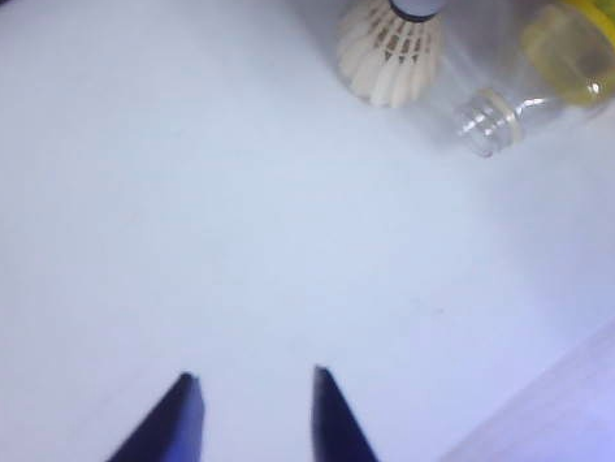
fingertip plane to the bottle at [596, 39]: 20.2 centimetres
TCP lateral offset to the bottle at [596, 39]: right by 13.7 centimetres
